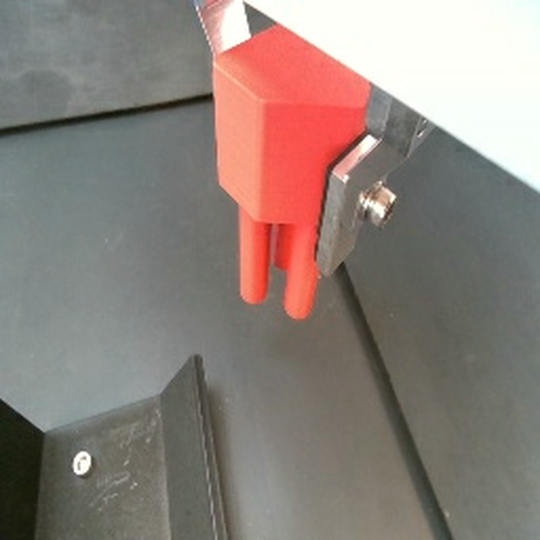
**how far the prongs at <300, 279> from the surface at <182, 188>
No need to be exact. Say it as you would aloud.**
one hundred eighty millimetres

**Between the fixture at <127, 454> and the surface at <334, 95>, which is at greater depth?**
the fixture at <127, 454>

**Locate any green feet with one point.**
no green feet in this image

